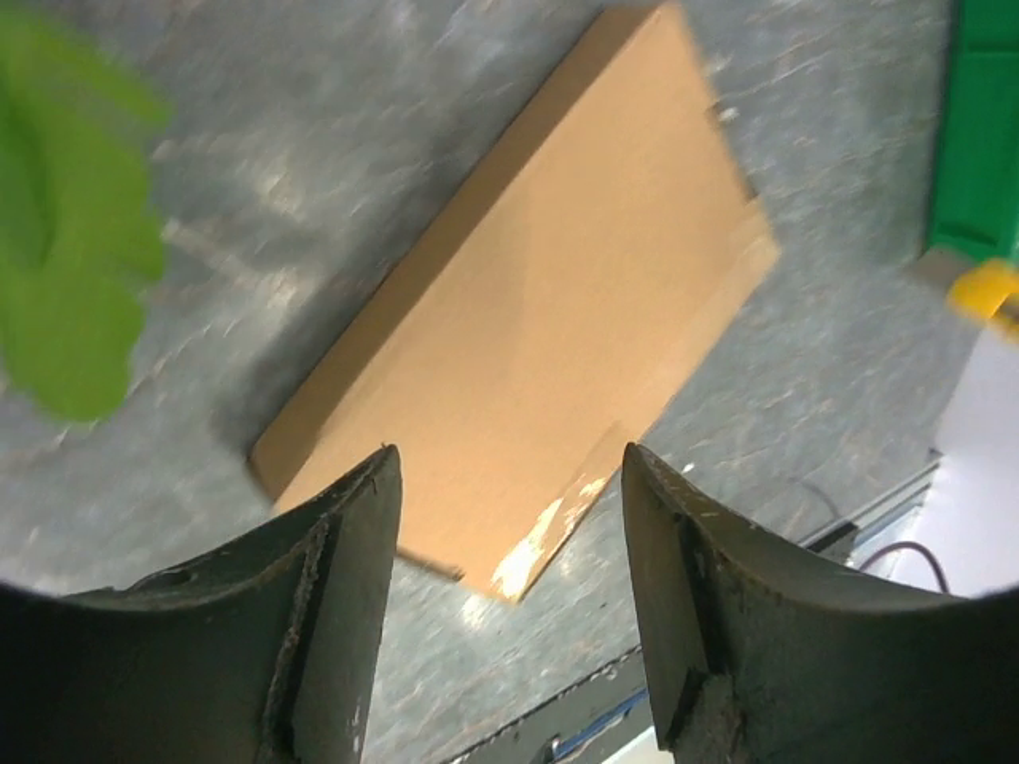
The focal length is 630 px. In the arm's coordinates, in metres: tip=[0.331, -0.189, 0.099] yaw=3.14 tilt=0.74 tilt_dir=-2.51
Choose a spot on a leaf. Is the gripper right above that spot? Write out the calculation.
Leaf: at (80, 229)
Going straight down, the gripper lands at: (398, 381)
Offset right in the image ≈ -0.069 m
Offset up in the image ≈ 0.059 m
Image right, in the arm's axes = (cos(yaw), sin(yaw)) = (cos(3.14), sin(3.14)) = (-1.000, 0.002)
Image up, in the arm's axes = (-sin(yaw), cos(yaw)) = (-0.002, -1.000)
Move = offset right * image right + offset up * image up = -0.069 * (-1.000, 0.002) + 0.059 * (-0.002, -1.000) = (0.069, -0.059) m
New position = tip + move = (0.331, -0.189) + (0.069, -0.059) = (0.400, -0.248) m
Distance to move = sqrt(0.069^2 + (-0.059)^2) = 0.091 m
Lined up (within 0.02 m)? 0.091 >= 0.02, so no
